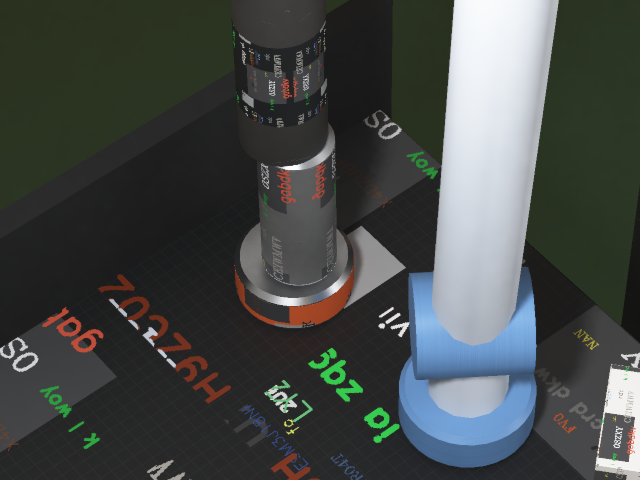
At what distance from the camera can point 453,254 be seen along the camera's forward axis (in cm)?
155.0

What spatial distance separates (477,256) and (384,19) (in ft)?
1.205

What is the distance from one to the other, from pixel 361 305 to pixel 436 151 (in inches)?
41.77

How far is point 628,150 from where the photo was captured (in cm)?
286.2

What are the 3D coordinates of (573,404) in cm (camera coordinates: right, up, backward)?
(17.6, -11.4, -176.4)

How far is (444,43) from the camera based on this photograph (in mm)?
2967

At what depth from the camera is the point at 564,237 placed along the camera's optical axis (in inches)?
109.69

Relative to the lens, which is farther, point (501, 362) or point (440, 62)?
point (440, 62)

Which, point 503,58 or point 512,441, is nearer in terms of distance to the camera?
point 503,58

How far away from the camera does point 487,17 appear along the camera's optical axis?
4.306 feet

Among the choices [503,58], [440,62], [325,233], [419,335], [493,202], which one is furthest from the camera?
[440,62]

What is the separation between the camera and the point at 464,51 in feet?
4.446

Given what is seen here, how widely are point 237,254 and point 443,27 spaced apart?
1.221 meters

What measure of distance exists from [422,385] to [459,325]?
11.9 centimetres

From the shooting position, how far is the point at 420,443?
1.729m

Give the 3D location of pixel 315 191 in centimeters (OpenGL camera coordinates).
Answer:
(-0.3, 3.3, -170.6)

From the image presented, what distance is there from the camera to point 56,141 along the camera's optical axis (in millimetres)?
2882

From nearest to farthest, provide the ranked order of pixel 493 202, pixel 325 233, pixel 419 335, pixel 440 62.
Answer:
pixel 493 202
pixel 419 335
pixel 325 233
pixel 440 62

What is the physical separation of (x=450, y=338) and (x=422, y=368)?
29 millimetres

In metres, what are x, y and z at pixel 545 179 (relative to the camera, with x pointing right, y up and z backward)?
(0.251, 0.067, -2.838)

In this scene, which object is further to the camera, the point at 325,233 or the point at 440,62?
the point at 440,62

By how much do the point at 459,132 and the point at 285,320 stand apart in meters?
0.400

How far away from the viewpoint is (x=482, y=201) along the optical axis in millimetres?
1479
